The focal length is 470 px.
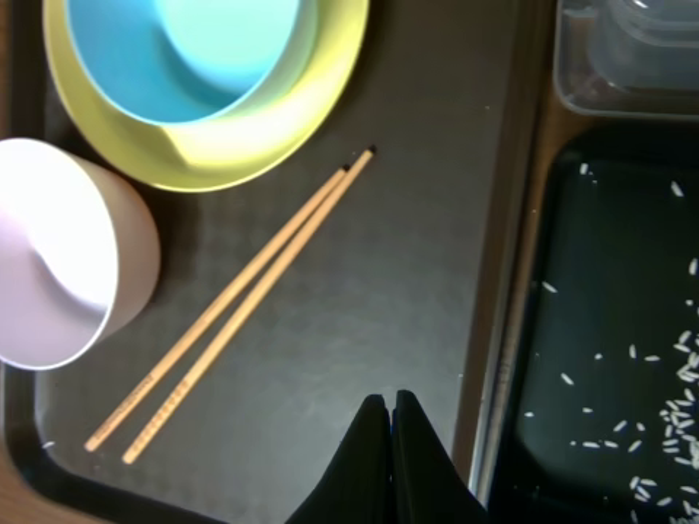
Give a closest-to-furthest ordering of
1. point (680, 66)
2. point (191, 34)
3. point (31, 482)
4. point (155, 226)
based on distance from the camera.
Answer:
point (680, 66) → point (191, 34) → point (155, 226) → point (31, 482)

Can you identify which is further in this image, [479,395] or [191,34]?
[191,34]

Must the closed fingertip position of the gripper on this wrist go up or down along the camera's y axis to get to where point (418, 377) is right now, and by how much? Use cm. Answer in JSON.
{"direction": "down", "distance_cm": 2.5}

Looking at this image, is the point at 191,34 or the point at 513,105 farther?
the point at 191,34

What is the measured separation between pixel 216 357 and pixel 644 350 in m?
0.224

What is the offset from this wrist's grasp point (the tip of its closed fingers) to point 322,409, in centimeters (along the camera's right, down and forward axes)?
(-2.0, 4.7, 16.6)

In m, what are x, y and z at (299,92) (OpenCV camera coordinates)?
(-0.025, -0.087, 0.245)

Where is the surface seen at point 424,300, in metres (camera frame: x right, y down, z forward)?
(0.038, 0.019, 0.238)

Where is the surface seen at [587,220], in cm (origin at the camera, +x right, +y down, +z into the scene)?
(11.0, -1.9, 21.0)

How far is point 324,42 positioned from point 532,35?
101mm

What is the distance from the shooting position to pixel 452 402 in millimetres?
238

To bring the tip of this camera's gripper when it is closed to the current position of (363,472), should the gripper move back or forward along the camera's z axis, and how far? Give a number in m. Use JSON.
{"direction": "back", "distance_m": 0.031}

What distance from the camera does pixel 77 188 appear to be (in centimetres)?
27.6

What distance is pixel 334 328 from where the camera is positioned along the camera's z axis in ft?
0.835

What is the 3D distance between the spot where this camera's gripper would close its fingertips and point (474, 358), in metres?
0.148

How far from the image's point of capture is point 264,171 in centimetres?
24.1

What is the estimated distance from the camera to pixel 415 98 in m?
0.230

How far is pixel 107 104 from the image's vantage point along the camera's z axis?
276 mm

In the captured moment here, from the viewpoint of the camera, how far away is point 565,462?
0.223 metres

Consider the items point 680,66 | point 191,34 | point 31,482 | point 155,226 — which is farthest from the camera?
point 31,482

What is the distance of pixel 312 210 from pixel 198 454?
0.537ft

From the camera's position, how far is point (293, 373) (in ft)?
0.869

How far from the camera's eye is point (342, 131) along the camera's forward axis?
24.3 cm

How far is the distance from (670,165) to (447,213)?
0.100m

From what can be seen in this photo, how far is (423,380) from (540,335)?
6.3cm

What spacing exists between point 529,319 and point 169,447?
226 millimetres

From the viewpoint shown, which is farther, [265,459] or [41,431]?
[41,431]
